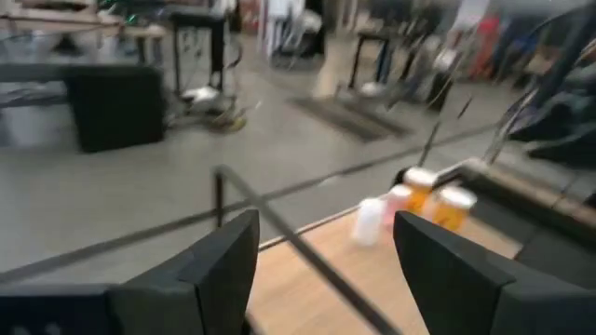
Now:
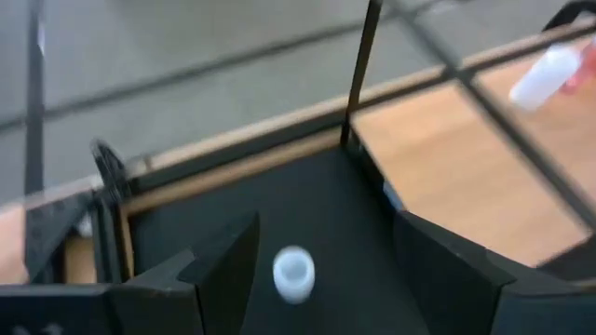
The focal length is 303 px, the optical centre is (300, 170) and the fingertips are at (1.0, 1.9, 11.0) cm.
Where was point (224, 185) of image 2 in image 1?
out of view
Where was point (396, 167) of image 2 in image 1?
[268, 307]
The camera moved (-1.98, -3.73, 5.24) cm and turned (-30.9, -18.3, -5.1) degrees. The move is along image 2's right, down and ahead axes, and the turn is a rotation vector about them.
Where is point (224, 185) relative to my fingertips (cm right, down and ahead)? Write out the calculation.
Same point in image 1: out of view, so can't triangulate
Estimated depth: about 32.4 cm
Right of the camera = (x - centre x) * depth / focal length = (224 - 300) * 32.4 / 303 = -8.1 cm
Down from the camera = (y - centre y) * depth / focal length = (185 - 170) * 32.4 / 303 = 1.6 cm
Offset = (right, down, depth) - fingertips = (-8.1, 1.6, 32.4) - (1.0, 1.9, 11.0) = (-9.1, -0.3, 21.4) cm
Is that point where the fingertips would close? no
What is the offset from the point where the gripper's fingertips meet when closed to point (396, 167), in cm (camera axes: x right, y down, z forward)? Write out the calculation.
Same point in image 1: (268, 307)
Lens distortion: small
Corrected for the turn = (268, 307) rotated by (30.9, 18.3, 5.1) degrees = (363, 136)
Disparity in x = 363 - 396 = -33 px
Pixels from centre = 363 - 300 = 63 px
Depth = (focal length * move right - pixels from centre * move ahead) / disparity = (303 * (-1.98) - 63 * 5.24) / (-33) = (-599.94 - 330.12) / (-33) = -930.06 / (-33) = 28.2 cm
Right of the camera = (x - centre x) * depth / focal length = (396 - 300) * 28.2 / 303 = 8.9 cm
Down from the camera = (y - centre y) * depth / focal length = (167 - 170) * 28.2 / 303 = -0.3 cm
Offset = (right, down, depth) - fingertips = (8.9, -0.3, 28.2) - (1.0, 1.9, 11.0) = (7.9, -2.2, 17.2) cm
Is that point where the fingertips would close? no
